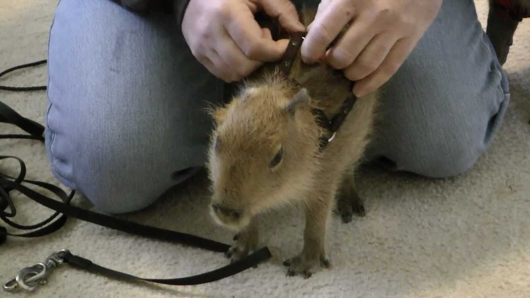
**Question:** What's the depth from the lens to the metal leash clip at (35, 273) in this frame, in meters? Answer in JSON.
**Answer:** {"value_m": 0.837}

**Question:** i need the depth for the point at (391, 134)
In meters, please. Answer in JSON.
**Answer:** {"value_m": 0.919}

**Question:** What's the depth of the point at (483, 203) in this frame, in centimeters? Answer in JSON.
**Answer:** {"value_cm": 91.0}

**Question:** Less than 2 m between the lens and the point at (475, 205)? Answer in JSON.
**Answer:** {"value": true}

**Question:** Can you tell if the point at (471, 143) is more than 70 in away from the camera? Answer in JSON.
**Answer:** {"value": false}

